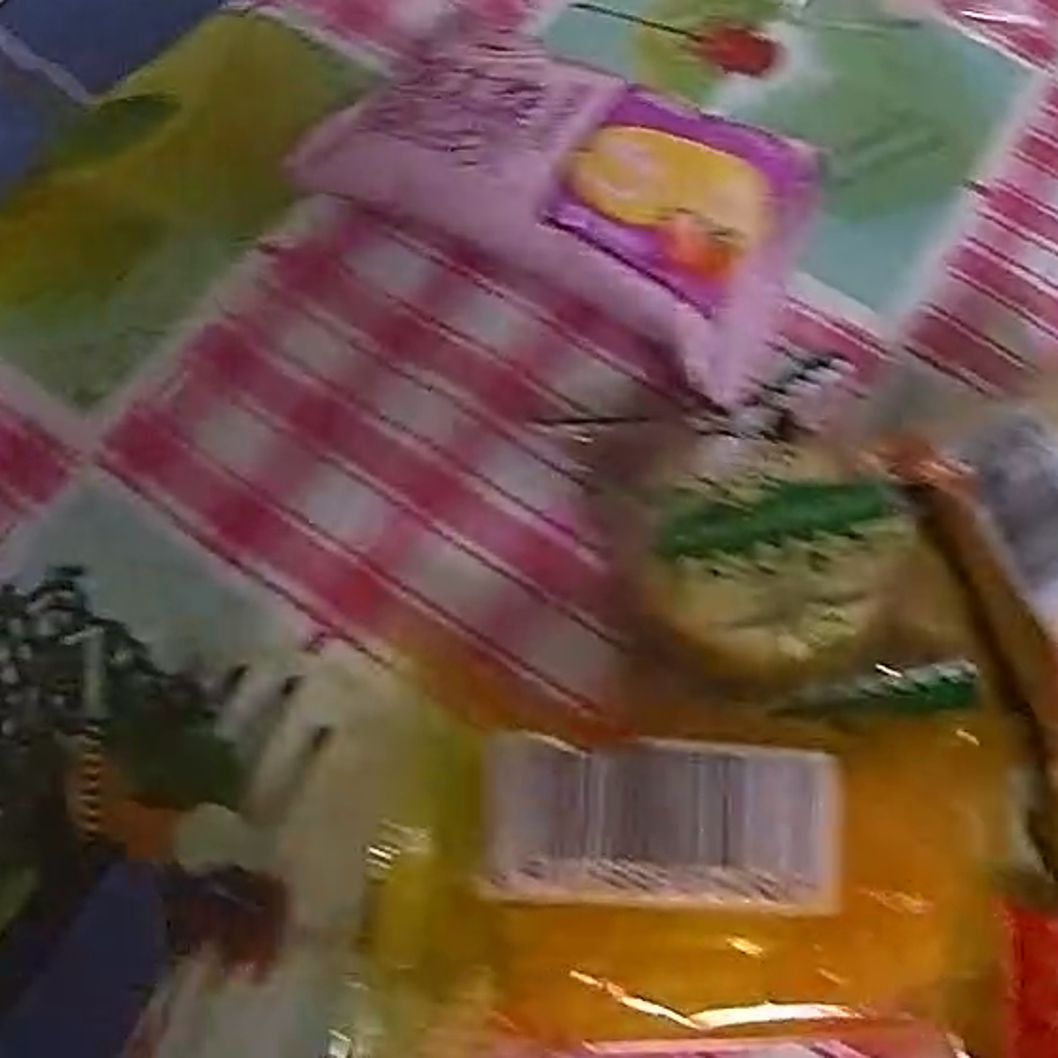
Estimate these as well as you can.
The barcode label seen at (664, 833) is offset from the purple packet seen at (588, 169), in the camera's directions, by 1.3 centimeters to the right, 11.2 centimeters down and 5.9 centimeters back.
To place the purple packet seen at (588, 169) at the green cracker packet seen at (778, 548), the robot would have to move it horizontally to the right in the image.
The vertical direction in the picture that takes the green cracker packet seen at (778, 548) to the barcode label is down.
